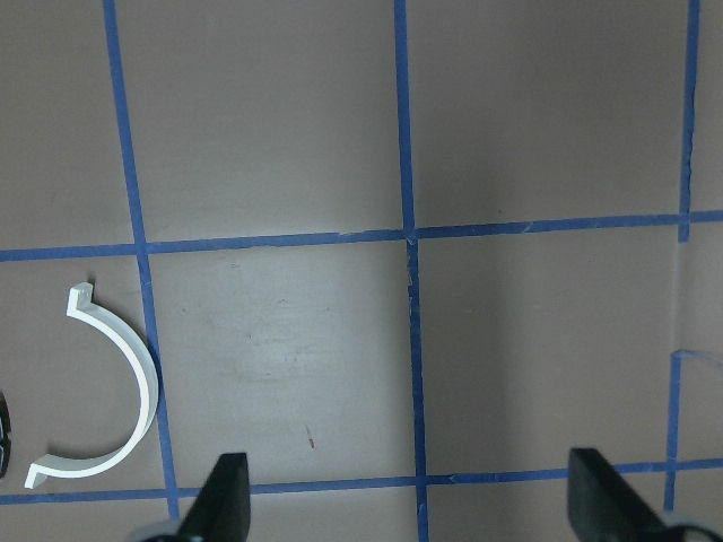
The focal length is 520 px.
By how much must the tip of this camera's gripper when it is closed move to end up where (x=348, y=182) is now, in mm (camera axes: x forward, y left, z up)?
(296, 26, 137)

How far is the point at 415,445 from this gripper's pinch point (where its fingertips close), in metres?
0.357

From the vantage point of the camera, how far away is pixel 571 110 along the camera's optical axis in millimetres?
446

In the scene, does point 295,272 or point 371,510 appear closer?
point 295,272

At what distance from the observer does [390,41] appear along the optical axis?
1.430ft

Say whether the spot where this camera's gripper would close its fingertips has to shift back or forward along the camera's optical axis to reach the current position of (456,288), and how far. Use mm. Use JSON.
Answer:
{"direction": "forward", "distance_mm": 312}

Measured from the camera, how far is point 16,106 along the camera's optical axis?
44.5 centimetres

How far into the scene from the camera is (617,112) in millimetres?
446

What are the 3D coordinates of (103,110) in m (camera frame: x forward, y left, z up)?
(0.445, 0.222, 0.139)

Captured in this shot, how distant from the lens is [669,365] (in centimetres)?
48.5

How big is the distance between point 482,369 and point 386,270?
130mm

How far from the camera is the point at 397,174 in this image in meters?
0.455

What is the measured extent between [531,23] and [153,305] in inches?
16.07

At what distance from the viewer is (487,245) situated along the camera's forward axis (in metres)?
0.466

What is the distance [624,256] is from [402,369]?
0.223 metres

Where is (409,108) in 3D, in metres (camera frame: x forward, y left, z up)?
(0.445, -0.038, 0.140)

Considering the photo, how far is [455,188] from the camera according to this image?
1.499 ft

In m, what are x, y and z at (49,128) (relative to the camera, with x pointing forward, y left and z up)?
(0.448, 0.271, 0.125)

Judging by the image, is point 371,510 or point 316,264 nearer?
point 316,264

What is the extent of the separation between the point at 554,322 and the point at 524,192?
12.2 centimetres

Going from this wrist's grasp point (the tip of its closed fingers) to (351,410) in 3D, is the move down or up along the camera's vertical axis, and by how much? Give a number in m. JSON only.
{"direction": "down", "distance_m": 0.072}

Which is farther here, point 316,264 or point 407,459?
point 407,459

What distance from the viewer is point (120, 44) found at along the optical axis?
0.436 metres

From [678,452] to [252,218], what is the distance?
18.01 inches

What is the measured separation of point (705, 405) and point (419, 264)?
304 mm
